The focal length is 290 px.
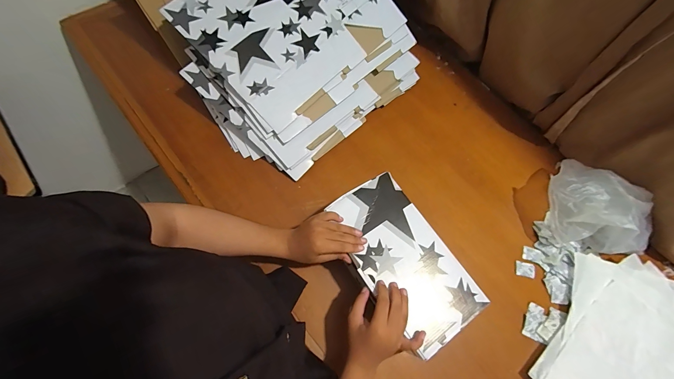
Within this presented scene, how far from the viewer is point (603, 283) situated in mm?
565

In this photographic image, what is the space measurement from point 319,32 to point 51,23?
71.0 centimetres

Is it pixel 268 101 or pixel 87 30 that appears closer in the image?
pixel 268 101

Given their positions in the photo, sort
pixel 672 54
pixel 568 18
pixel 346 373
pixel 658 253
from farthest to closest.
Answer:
pixel 658 253
pixel 568 18
pixel 672 54
pixel 346 373

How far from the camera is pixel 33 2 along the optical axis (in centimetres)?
68.2

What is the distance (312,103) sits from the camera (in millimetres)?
610

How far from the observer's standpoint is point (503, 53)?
26.55 inches

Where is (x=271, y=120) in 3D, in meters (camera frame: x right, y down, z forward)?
(-0.133, -0.139, 0.583)

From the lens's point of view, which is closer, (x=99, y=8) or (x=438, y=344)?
(x=438, y=344)

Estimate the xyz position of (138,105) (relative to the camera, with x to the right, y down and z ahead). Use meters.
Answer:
(-0.456, -0.192, 0.660)

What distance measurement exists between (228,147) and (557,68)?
2.347 feet

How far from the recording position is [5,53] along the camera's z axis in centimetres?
77.0

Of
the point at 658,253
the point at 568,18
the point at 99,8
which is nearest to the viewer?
the point at 568,18

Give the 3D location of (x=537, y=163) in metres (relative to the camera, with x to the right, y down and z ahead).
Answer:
(0.488, -0.063, 0.701)

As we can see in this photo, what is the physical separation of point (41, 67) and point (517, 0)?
124.4 cm

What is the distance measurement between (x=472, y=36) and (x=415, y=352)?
716 mm

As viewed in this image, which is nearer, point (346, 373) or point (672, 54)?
point (346, 373)

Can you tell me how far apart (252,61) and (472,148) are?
1.779ft

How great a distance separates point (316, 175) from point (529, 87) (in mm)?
537

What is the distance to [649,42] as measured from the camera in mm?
438

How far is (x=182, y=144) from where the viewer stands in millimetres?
629

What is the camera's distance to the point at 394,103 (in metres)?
0.715

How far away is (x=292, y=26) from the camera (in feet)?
1.959
